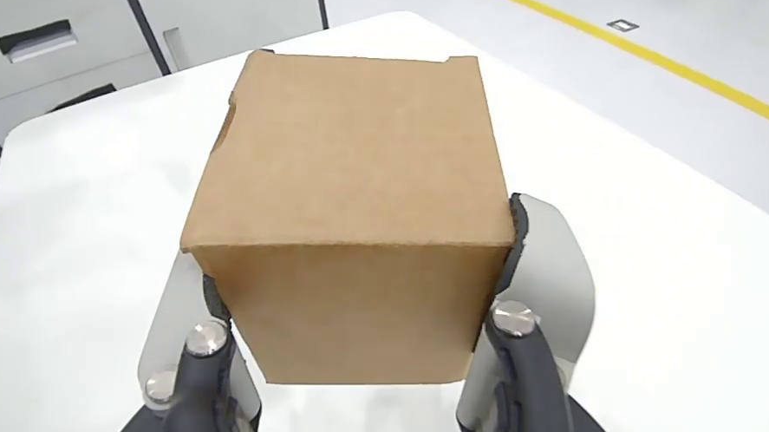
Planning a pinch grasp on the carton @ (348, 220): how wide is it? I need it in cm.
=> 7.7 cm
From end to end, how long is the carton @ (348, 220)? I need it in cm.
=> 11.1 cm
